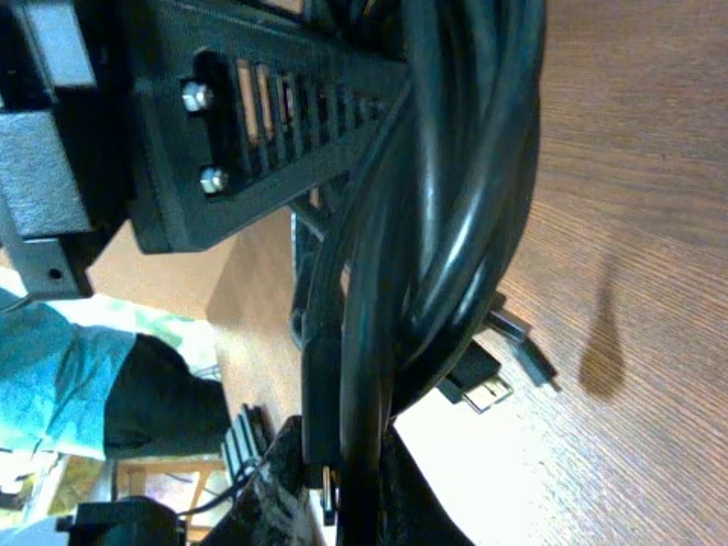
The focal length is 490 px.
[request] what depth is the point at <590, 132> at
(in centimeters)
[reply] roughly 29.0 centimeters
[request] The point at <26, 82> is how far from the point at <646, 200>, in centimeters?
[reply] roughly 25.8 centimeters
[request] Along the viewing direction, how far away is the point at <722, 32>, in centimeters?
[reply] roughly 24.3 centimeters
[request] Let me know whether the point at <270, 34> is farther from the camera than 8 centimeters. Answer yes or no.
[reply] yes
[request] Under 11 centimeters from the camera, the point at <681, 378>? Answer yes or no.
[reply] no
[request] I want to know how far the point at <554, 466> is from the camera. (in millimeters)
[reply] roughly 244 millimeters
